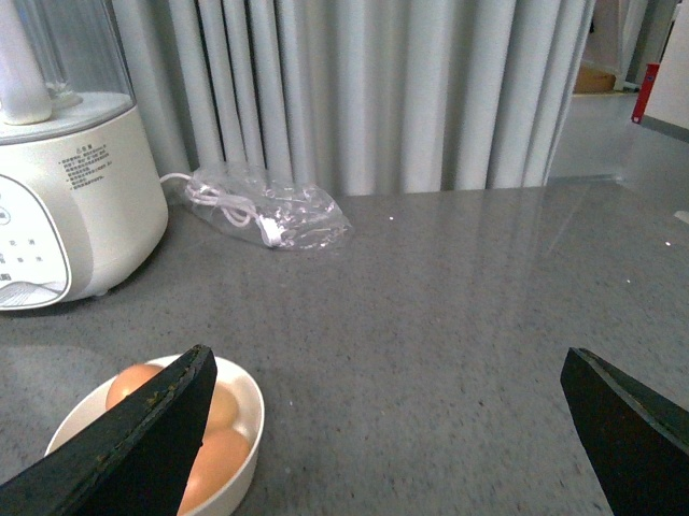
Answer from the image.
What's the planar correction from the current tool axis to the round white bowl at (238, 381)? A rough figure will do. Left 3 inches, down 5 inches.
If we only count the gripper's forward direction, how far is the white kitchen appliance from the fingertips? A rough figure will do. 11 inches.
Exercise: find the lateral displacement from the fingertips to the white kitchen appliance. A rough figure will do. Left 9 inches.
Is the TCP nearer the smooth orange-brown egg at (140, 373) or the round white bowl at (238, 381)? The smooth orange-brown egg.
